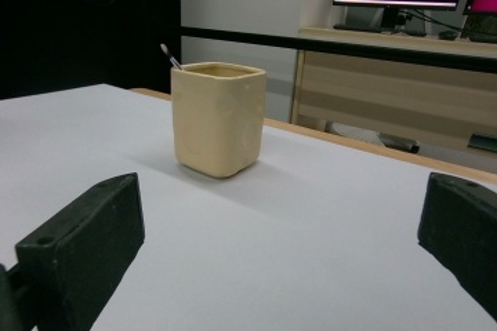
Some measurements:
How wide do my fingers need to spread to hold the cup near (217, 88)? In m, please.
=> 0.096 m.
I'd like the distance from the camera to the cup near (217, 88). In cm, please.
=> 27.4 cm.
